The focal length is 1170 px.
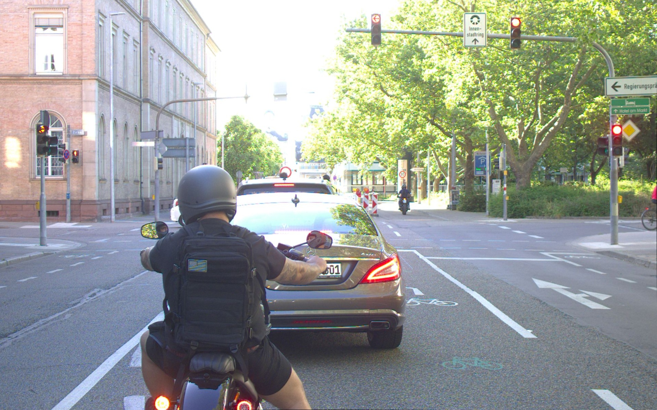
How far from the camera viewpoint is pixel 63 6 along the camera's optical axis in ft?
158

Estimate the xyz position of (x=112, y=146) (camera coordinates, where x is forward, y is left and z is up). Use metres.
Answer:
(50.78, 9.27, 2.37)

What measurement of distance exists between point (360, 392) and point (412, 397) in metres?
0.42

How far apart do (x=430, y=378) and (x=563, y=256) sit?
17.5 metres

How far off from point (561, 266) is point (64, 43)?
30.9 meters

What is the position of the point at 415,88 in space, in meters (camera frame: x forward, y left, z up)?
(70.36, -5.38, 6.71)

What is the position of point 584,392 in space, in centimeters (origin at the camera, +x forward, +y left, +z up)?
(887, -196, -144)

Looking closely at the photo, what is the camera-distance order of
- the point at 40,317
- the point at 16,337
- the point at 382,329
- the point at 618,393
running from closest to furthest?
the point at 618,393 < the point at 382,329 < the point at 16,337 < the point at 40,317

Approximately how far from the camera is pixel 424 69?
68870 millimetres

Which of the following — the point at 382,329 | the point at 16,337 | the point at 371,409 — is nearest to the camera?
the point at 371,409

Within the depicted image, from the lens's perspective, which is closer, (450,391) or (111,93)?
(450,391)

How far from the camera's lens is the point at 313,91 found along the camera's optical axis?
51.8 m

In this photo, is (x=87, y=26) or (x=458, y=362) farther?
(x=87, y=26)

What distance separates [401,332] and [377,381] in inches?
43.0

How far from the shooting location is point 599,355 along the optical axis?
1075 centimetres

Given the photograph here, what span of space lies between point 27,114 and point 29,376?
132ft

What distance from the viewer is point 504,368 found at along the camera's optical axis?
9.85m

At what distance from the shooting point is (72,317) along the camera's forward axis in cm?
1410

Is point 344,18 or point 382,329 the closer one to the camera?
point 382,329

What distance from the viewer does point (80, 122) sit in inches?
1904

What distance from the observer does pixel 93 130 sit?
158ft

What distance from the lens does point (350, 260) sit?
32.0 ft

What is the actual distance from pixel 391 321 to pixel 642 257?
650 inches
